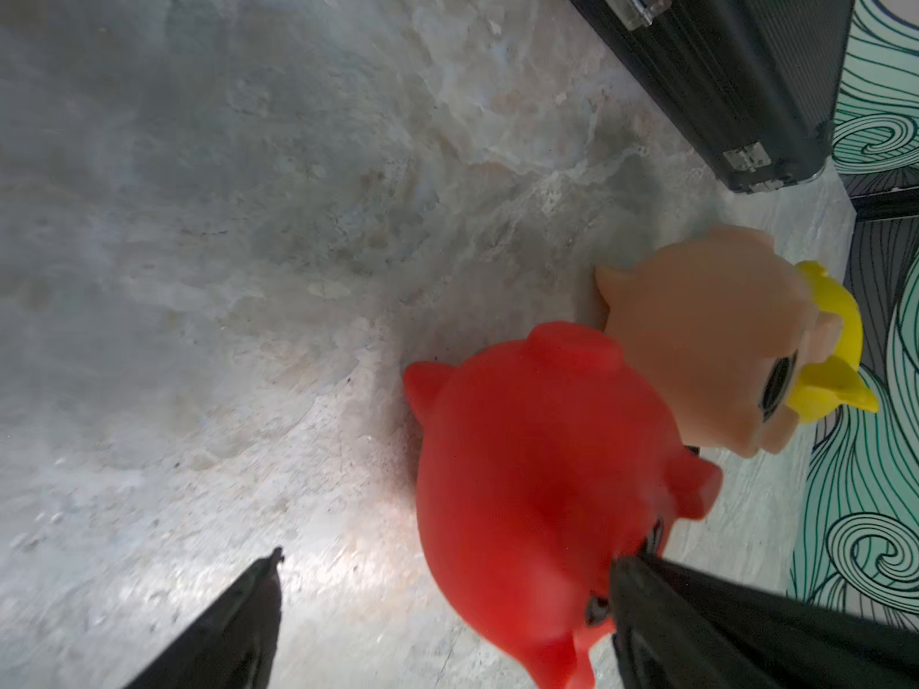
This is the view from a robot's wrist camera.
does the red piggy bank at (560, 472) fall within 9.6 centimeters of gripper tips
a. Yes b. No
a. Yes
